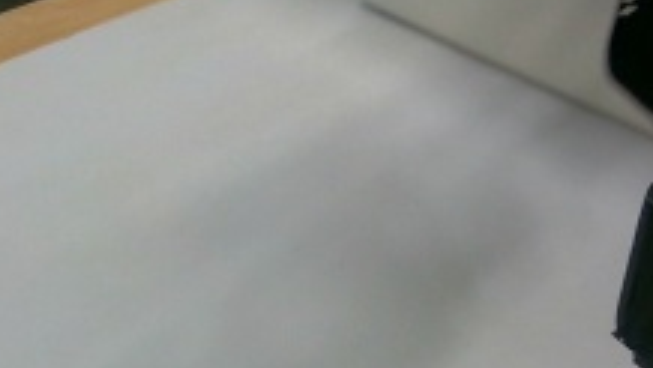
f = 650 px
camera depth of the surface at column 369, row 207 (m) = 0.315
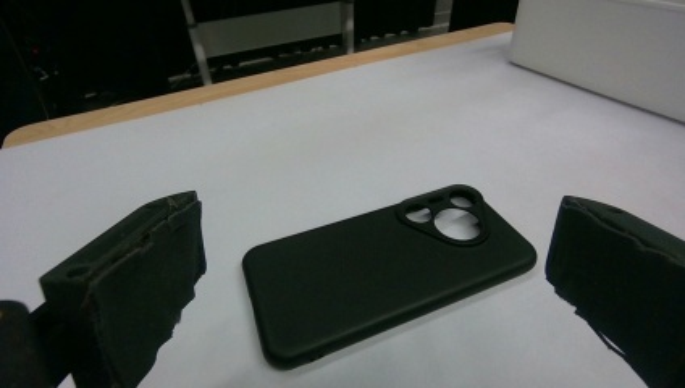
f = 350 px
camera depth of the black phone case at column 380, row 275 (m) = 0.195
